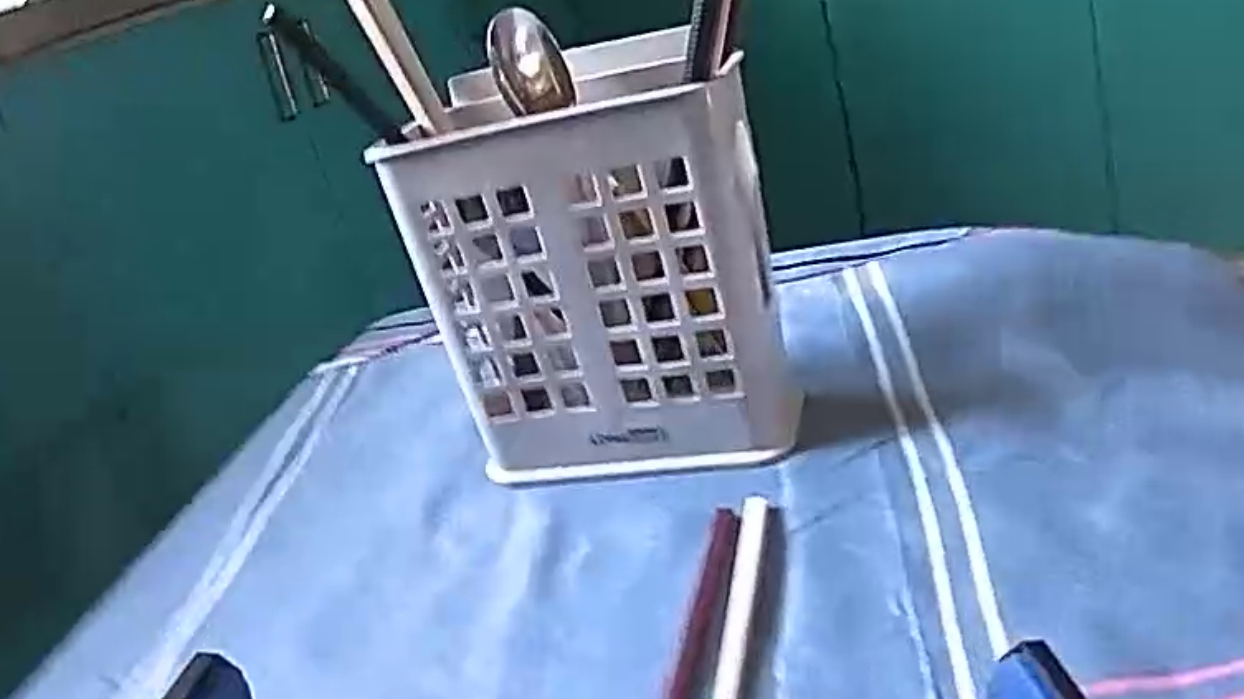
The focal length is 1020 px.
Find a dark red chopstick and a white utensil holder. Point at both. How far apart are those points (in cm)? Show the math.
Dark red chopstick: at (727, 526), depth ≈ 37.8 cm
White utensil holder: at (590, 250), depth ≈ 38.5 cm
Gap across the image ≈ 11.6 cm
Depth gap = 38.5 − 37.8 = 0.7 cm
Total distance = √(gap across the image² + depth gap²) = √(11.6² + 0.7²) = 11.6 cm
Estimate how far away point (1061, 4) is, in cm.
137.2
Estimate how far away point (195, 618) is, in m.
0.40
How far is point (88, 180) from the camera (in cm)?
76.9
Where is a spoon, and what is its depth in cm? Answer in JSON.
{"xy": [526, 63], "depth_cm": 39.3}
